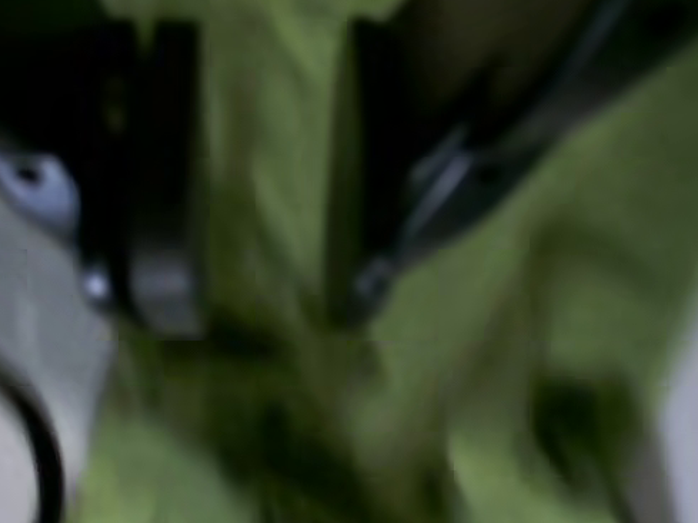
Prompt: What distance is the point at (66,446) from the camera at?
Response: About 33.4 cm.

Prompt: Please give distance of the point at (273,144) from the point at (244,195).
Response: About 2.3 cm.

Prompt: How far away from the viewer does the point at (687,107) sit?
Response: About 19.4 cm.

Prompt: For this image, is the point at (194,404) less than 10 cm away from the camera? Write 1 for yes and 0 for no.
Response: 0

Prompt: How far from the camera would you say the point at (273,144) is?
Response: About 23.1 cm.

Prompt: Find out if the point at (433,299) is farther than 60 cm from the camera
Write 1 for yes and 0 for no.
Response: 0

